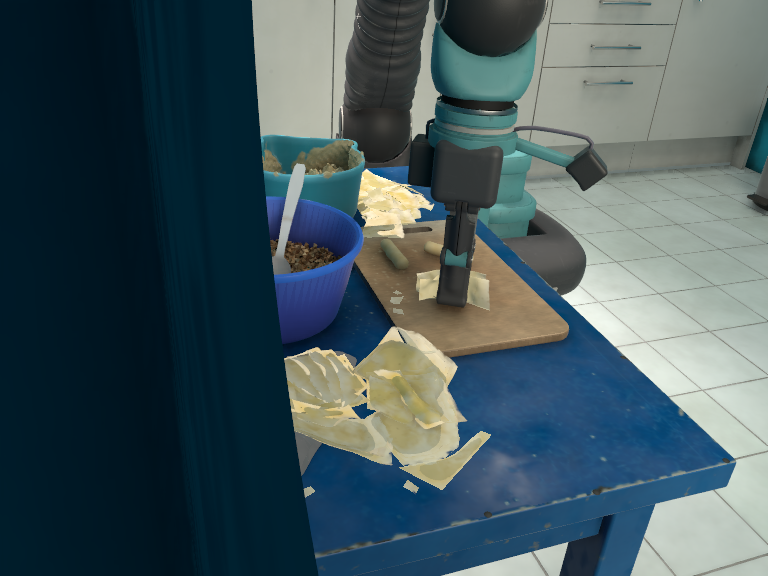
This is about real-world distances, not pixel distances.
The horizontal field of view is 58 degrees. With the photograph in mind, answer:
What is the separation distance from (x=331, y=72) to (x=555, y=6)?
0.803 meters

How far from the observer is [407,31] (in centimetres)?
93.6

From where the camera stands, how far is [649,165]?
286.9cm

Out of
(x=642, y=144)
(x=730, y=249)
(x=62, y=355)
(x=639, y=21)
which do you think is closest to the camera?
(x=62, y=355)

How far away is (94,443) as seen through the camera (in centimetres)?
28.0

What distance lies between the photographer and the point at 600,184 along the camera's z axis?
2.697 m

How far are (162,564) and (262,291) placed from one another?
345 millimetres

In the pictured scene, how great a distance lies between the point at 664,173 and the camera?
286.1 cm

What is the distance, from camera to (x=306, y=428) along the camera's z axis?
453mm

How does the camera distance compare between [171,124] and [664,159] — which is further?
[664,159]

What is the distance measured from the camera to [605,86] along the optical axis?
2.536m

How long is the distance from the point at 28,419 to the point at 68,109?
0.123 meters

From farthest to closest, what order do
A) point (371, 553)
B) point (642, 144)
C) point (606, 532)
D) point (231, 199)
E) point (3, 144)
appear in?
point (642, 144), point (606, 532), point (371, 553), point (3, 144), point (231, 199)

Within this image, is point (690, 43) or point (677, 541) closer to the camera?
point (677, 541)

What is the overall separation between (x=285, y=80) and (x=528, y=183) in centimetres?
103.5

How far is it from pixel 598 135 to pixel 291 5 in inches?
49.96

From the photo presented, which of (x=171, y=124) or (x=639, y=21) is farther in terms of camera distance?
(x=639, y=21)

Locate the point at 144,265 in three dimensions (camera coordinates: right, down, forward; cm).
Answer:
(-8.7, -0.8, 24.9)

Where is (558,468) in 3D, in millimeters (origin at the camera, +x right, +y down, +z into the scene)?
(113, 117, 445)

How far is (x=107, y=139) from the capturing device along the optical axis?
226mm

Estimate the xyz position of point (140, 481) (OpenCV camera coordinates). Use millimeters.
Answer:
(-105, 84, 297)

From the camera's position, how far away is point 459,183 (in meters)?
0.525

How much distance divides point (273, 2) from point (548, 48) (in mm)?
966
